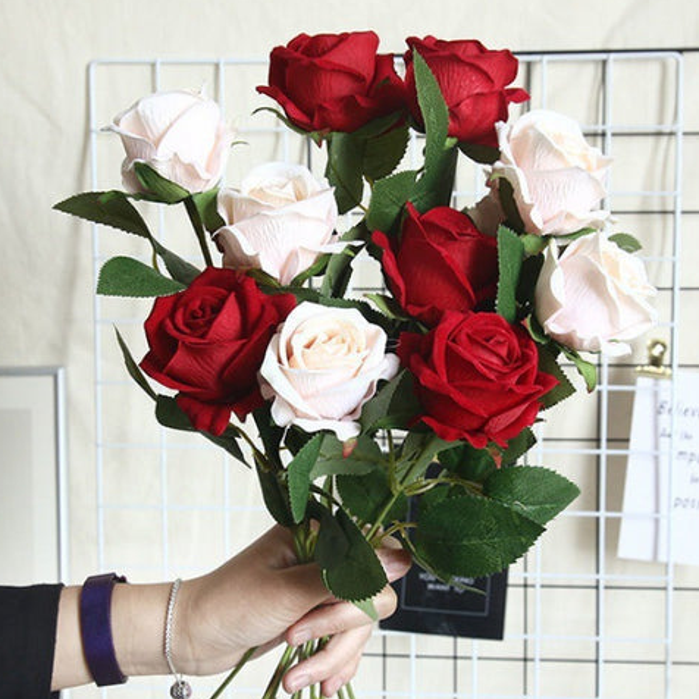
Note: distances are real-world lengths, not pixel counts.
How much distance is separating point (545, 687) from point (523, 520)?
0.70 m

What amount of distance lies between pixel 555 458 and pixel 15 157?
2.41 ft

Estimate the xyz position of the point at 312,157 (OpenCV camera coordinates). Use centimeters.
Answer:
(-4, -23, 111)

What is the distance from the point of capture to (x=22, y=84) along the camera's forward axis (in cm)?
111

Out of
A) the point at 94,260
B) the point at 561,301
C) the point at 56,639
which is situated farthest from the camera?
the point at 94,260

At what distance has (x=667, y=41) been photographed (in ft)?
3.44

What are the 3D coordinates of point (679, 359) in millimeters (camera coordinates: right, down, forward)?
(388, 11, 1081)

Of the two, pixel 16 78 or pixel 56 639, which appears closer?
pixel 56 639

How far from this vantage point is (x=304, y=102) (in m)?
0.55

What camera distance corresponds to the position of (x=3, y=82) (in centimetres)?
111

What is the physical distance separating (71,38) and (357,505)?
2.56 feet

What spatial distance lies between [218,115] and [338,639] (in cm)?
37

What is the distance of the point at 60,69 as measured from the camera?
110 centimetres

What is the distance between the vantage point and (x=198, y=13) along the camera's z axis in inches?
42.8

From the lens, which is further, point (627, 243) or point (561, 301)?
point (627, 243)

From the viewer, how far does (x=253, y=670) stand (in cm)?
114

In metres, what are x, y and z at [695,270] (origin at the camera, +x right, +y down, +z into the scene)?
(0.40, -0.09, 1.07)

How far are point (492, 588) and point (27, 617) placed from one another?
1.78 feet

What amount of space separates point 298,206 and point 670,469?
0.68 metres

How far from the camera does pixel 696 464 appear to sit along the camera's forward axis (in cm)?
105

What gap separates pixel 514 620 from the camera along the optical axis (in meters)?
1.11

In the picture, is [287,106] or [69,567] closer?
[287,106]

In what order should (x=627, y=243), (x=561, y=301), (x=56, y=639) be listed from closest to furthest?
(x=561, y=301)
(x=627, y=243)
(x=56, y=639)
